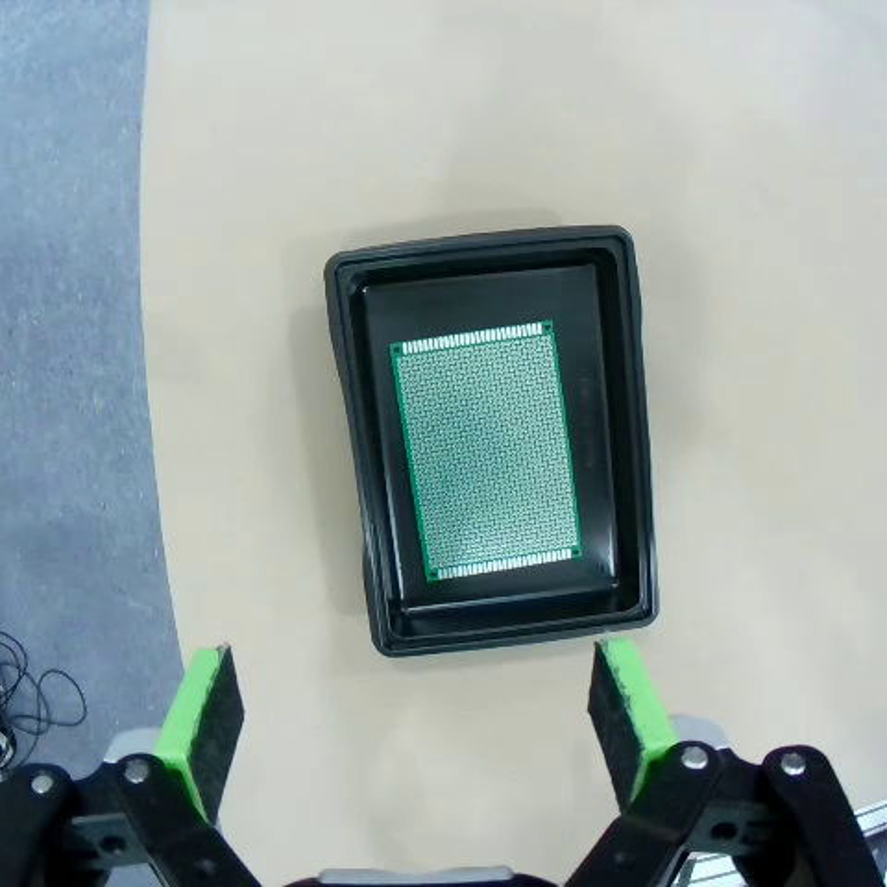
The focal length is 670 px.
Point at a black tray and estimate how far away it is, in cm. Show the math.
Position in the image: (564, 276)
Edges: (475, 236), (524, 641)
Size in pixels = sqrt((524 - 475)^2 + (641 - 236)^2) = 408 px
Physical size ≈ 19.1 cm
Distance from the camera = focal length * physical size / size in pixels = 670 * 19.1 / 408 = 31.4 cm
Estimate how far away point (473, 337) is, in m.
0.32
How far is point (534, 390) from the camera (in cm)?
31.7
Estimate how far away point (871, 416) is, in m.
0.32
